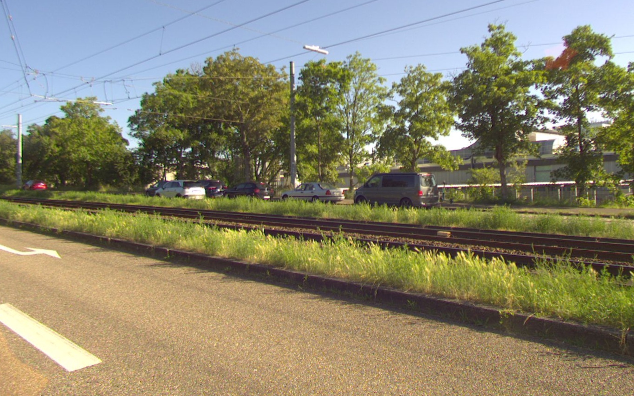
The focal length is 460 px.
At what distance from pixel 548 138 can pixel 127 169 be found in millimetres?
56588

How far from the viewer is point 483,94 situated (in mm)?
23120

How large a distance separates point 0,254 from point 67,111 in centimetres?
6323

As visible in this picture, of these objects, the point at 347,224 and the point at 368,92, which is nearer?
the point at 347,224

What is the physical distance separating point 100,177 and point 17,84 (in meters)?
43.9

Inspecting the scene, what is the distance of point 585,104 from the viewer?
24.9 meters

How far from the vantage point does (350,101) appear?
38.1 m

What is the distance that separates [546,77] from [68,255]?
24707 mm

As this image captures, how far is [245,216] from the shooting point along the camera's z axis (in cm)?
1986

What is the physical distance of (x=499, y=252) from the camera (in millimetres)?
9037

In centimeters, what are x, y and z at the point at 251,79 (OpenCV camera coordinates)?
(-536, -956, 3814)

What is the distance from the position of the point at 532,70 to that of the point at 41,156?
7368cm

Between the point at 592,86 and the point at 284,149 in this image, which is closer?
the point at 592,86

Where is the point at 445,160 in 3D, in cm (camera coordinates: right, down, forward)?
(986, -283, 3474)

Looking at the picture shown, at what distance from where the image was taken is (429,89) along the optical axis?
33378mm

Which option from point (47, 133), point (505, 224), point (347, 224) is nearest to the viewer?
point (505, 224)

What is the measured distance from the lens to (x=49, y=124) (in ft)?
255

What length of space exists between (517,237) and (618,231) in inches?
94.3

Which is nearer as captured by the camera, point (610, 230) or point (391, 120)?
point (610, 230)

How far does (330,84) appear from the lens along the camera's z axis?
36.0 metres

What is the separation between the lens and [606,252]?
31.3ft

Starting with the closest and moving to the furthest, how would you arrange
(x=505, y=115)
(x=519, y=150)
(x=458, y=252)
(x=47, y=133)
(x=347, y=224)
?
(x=458, y=252)
(x=347, y=224)
(x=505, y=115)
(x=519, y=150)
(x=47, y=133)

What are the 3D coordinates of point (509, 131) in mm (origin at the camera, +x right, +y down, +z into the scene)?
(10466, -3491, 24456)
